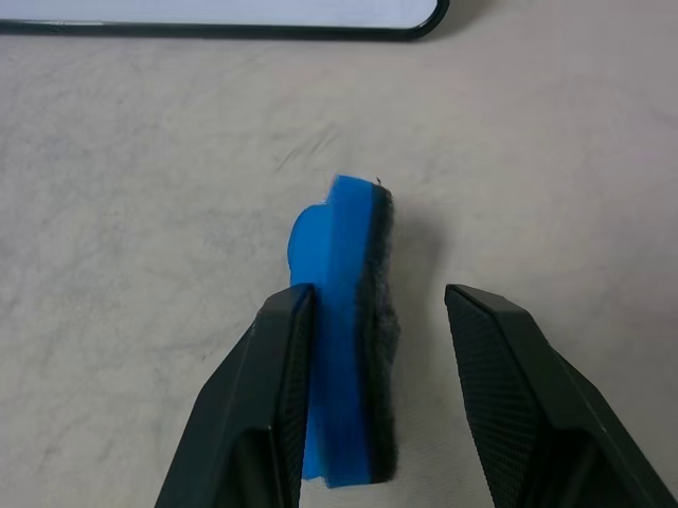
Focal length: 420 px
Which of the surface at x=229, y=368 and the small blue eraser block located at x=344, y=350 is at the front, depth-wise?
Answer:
The surface at x=229, y=368.
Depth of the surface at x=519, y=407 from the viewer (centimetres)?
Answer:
About 6.4 centimetres.
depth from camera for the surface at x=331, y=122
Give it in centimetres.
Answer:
About 14.7 centimetres.
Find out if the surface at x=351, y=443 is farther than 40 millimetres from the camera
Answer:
Yes.
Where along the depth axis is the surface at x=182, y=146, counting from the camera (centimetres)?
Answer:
About 14.5 centimetres.
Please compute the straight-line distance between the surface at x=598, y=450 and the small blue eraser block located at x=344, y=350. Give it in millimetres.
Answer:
About 49 millimetres.
